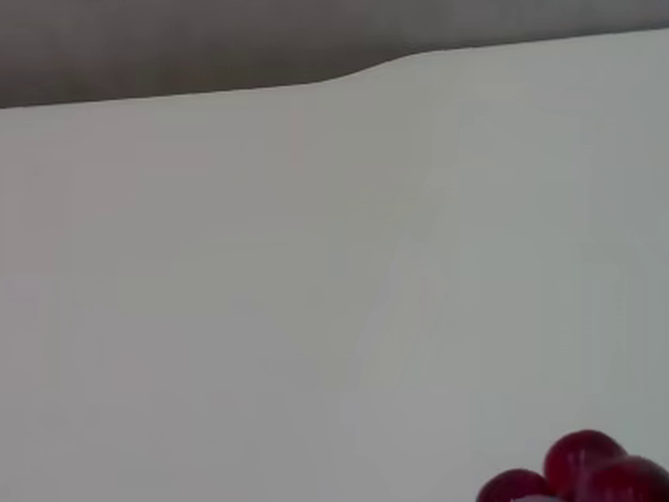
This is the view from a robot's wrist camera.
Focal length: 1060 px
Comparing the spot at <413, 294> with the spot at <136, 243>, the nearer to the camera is the spot at <413, 294>.
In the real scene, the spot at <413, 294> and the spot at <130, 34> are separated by 0.253 metres, point to point.
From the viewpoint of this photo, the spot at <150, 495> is 0.347 metres away.
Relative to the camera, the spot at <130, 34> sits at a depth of 0.562 metres.
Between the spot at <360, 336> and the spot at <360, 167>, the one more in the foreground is the spot at <360, 336>.
